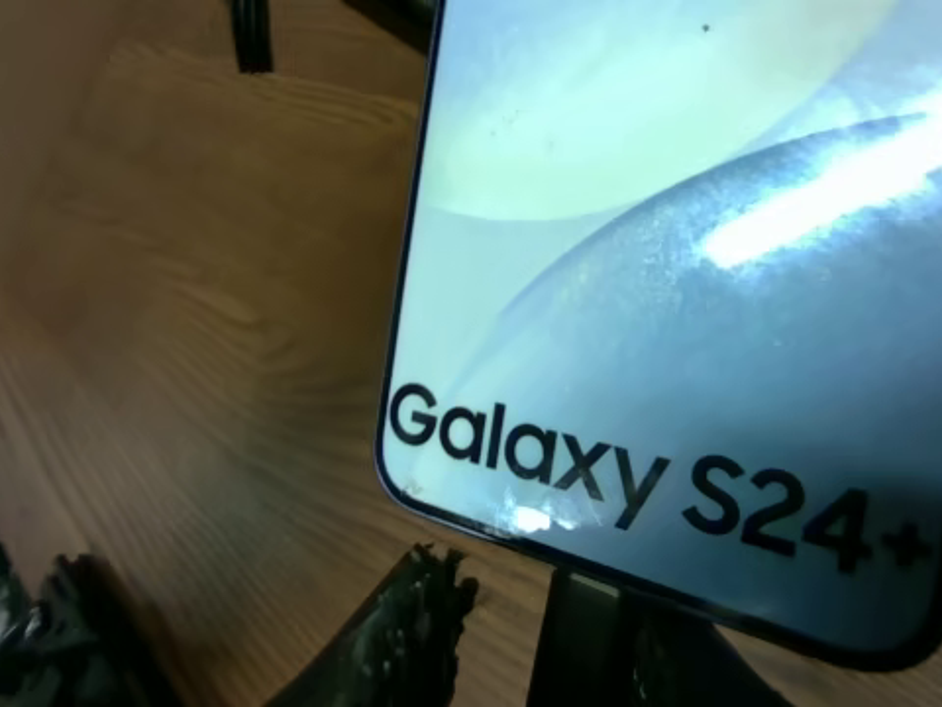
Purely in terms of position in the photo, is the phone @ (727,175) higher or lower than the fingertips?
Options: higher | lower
higher
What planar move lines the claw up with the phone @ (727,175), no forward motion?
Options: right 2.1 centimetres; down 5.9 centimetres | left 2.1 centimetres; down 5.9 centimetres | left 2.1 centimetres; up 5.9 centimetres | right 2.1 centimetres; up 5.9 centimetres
right 2.1 centimetres; up 5.9 centimetres
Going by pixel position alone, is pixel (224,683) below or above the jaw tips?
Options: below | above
below
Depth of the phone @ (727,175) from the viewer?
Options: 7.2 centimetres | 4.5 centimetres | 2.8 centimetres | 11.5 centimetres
7.2 centimetres
